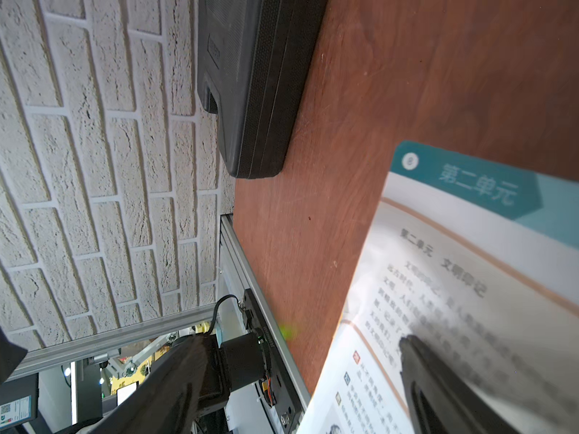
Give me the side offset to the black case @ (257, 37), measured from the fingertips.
left by 1.6 inches
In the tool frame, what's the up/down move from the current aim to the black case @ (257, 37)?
up by 4.7 inches
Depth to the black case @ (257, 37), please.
7.7 inches
